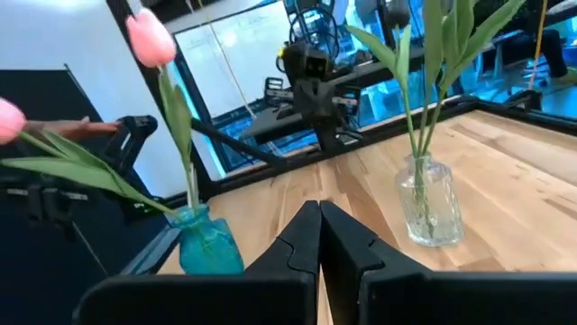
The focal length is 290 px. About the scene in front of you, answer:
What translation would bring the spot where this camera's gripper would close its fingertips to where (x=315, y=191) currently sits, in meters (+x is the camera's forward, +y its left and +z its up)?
(0.499, -0.033, -0.041)

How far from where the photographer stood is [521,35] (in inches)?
87.22

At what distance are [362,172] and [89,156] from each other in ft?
1.570

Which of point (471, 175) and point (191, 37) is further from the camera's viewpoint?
point (191, 37)

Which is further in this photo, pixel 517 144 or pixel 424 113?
pixel 517 144

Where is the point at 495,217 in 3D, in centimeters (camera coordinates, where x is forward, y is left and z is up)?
(35.3, -24.5, -6.6)

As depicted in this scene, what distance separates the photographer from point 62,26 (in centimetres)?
252.6

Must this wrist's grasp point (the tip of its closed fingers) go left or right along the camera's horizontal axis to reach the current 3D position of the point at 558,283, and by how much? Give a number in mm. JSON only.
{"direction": "right", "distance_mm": 22}

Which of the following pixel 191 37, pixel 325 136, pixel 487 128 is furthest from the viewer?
pixel 191 37

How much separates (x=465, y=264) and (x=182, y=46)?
11.343 feet

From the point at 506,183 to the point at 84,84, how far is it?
3.231 meters

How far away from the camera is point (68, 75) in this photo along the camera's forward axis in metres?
2.518

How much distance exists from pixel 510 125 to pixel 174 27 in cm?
353.3

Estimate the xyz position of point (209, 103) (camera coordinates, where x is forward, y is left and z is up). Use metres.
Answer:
(3.325, 0.960, 0.676)

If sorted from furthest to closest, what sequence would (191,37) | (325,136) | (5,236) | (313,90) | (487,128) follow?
1. (191,37)
2. (5,236)
3. (325,136)
4. (487,128)
5. (313,90)

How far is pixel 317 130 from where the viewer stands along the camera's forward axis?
2.501 feet

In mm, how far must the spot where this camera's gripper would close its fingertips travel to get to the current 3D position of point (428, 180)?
257

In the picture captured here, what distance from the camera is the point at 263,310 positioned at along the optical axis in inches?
1.41

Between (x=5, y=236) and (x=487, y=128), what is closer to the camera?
(x=487, y=128)

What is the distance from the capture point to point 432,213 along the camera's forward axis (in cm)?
33.1

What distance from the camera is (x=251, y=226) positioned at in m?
0.565

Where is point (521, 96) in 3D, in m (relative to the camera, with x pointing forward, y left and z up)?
(0.608, -0.476, 0.140)

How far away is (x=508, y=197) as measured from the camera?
0.378 meters

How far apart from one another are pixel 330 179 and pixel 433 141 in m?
0.237

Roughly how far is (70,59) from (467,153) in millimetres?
3201

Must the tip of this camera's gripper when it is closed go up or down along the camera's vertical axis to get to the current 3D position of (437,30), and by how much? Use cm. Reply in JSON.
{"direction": "up", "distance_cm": 13.8}

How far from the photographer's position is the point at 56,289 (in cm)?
196.0
